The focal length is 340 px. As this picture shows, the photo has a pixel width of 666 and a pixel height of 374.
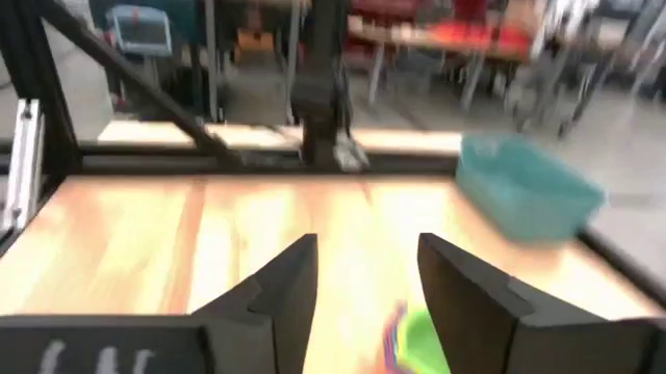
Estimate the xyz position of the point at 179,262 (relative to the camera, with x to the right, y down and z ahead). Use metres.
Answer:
(-0.163, 0.077, 0.353)

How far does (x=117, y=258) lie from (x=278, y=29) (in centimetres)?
291.5

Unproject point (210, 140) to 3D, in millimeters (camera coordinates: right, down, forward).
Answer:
(-174, -69, 475)

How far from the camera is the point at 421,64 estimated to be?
338.1 cm

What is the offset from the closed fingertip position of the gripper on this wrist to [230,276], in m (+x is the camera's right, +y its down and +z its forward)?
(-0.117, 0.072, 0.238)

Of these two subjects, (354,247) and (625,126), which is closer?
(354,247)

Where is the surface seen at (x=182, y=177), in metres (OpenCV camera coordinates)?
(-0.218, -0.018, 0.483)

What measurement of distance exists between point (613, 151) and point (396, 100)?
2139mm

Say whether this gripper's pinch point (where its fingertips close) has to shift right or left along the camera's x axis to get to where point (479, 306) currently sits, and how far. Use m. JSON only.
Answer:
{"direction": "right", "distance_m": 0.019}

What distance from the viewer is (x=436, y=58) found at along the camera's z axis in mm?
3366

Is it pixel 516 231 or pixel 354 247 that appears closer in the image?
pixel 354 247

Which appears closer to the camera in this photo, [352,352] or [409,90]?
[352,352]

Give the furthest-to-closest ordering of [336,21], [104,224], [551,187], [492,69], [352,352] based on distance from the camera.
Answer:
[492,69] → [551,187] → [336,21] → [104,224] → [352,352]

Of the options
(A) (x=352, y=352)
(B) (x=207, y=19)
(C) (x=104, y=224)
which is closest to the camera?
(A) (x=352, y=352)

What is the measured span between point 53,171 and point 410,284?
46.8 centimetres

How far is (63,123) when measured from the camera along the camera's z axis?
41.7 cm

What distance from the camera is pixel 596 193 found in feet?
1.484

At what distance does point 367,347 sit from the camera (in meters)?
0.302

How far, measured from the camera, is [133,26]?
1952 mm

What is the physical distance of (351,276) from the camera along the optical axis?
37.1 cm

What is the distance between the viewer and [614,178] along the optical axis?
2.740 meters

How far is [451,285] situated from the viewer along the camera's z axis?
8.2cm

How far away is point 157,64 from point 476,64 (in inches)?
109.18

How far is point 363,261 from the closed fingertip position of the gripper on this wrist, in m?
0.293

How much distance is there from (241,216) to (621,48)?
3.695 meters

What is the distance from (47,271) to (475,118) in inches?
140.81

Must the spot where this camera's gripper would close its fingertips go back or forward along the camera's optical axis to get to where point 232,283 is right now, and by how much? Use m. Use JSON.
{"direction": "forward", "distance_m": 0.232}
